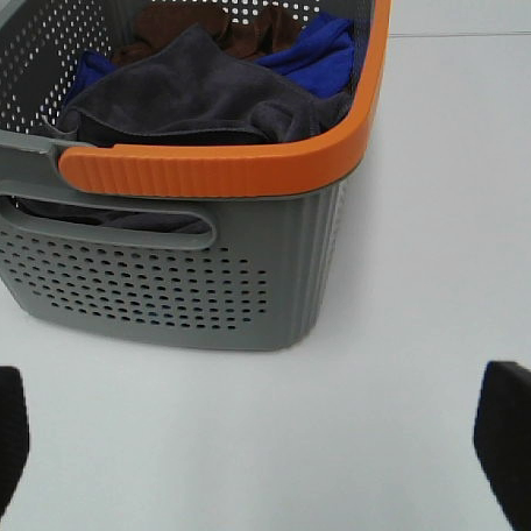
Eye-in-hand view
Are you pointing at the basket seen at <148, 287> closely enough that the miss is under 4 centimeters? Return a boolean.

False

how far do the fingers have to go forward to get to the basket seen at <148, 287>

22.0 centimeters

